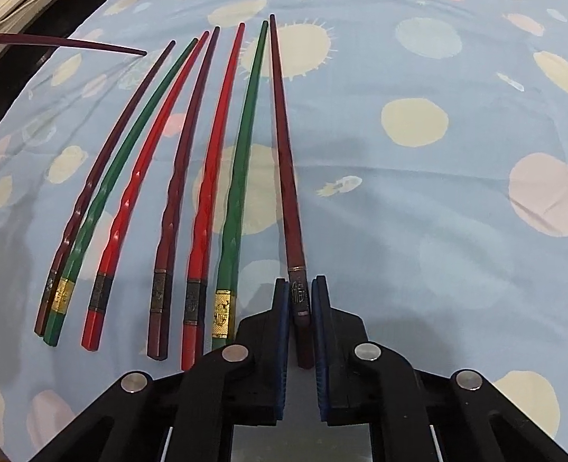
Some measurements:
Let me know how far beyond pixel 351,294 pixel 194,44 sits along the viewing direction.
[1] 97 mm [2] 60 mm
1
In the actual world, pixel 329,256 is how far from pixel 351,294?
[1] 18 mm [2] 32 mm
1
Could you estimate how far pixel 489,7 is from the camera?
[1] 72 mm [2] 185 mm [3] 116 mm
2
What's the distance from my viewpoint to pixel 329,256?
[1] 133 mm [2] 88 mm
1
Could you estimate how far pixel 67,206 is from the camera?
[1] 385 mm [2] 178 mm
2
